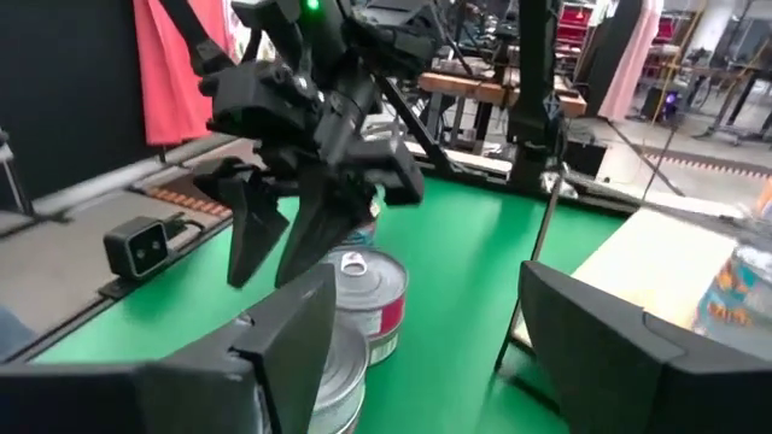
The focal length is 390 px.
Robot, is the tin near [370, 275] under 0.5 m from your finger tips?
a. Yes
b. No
a. Yes
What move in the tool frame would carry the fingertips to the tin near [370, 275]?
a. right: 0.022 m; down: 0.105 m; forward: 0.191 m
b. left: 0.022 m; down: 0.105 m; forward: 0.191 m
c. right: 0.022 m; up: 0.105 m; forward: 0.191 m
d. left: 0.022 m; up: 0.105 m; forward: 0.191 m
b. left: 0.022 m; down: 0.105 m; forward: 0.191 m
